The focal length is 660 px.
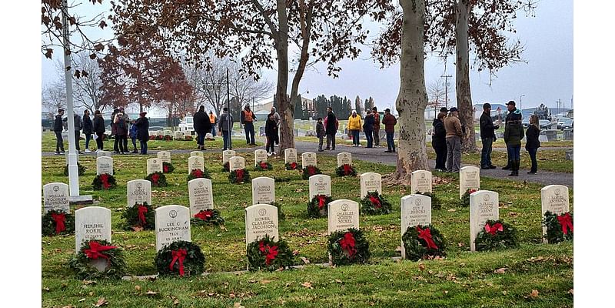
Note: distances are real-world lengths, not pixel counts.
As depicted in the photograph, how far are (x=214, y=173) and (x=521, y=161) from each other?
941 centimetres

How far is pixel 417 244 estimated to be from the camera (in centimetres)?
749

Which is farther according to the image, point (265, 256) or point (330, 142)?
point (330, 142)

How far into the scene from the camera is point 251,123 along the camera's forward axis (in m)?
29.2

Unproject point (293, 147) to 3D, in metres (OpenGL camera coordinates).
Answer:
(-0.50, 0.23, -23.25)

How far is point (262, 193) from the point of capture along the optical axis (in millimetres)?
10172

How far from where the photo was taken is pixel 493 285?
6.19 m

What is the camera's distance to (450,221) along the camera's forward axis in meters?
9.96

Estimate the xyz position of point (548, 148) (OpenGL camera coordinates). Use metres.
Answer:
(9.71, 0.23, -26.41)

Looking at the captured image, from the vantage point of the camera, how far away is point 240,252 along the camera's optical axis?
8070mm

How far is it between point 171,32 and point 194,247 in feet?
50.5

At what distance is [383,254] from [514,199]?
507 centimetres

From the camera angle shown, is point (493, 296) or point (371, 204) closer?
point (493, 296)

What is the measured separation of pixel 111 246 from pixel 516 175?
11266 millimetres

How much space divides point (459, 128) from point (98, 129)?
14.7 meters

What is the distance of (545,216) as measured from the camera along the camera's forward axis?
8.20 m

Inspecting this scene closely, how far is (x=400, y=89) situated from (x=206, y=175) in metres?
4.85

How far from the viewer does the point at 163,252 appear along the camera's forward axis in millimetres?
6801

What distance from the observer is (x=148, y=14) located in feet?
66.8

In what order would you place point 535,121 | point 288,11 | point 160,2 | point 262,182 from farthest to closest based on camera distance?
1. point 288,11
2. point 160,2
3. point 535,121
4. point 262,182

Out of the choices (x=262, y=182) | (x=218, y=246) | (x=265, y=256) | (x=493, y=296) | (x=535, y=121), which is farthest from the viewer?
(x=535, y=121)

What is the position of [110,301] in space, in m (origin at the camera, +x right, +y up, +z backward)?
(-1.75, -1.31, -5.81)
